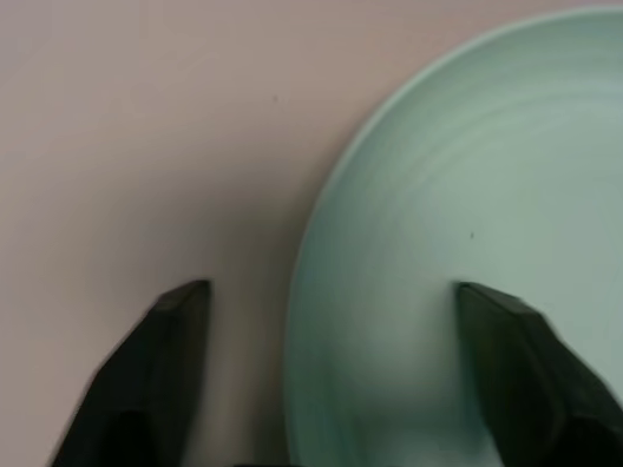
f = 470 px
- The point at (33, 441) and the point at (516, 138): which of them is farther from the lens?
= point at (516, 138)
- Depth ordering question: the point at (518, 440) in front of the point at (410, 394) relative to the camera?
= Yes
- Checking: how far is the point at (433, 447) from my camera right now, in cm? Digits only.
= 11.6
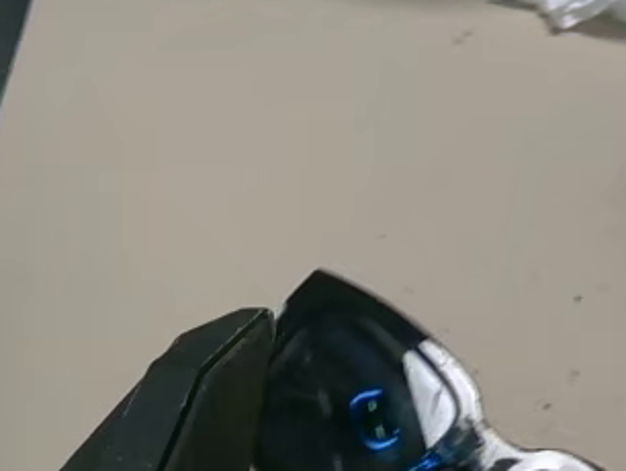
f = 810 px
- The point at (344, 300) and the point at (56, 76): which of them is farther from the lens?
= point at (56, 76)
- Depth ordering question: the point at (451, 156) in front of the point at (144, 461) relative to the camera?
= No
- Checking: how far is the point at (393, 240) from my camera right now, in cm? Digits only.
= 25.0
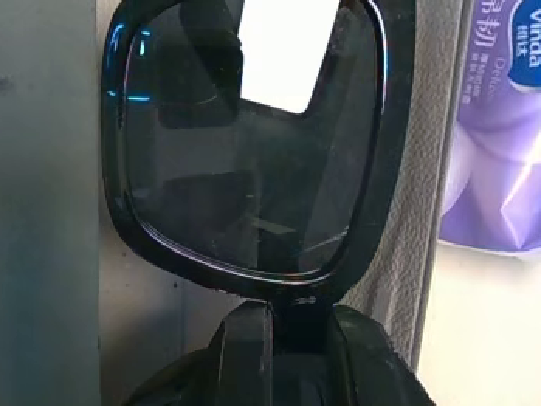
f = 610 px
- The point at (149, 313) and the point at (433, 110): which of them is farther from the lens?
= point at (149, 313)
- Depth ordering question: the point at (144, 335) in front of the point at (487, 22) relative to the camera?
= Yes
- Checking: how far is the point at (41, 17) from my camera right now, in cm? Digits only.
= 9.1
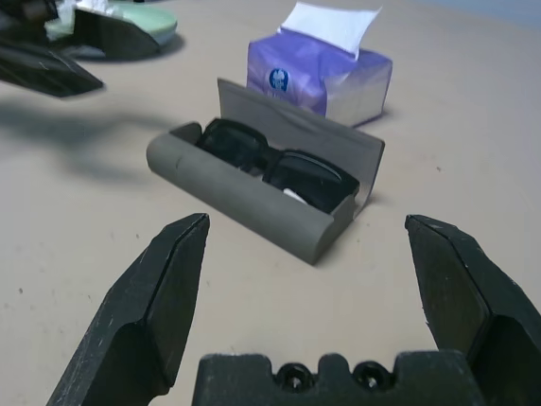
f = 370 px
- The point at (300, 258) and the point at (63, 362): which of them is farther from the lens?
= point at (300, 258)
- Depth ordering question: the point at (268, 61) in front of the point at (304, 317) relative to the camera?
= No
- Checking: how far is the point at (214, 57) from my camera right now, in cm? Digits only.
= 49.5
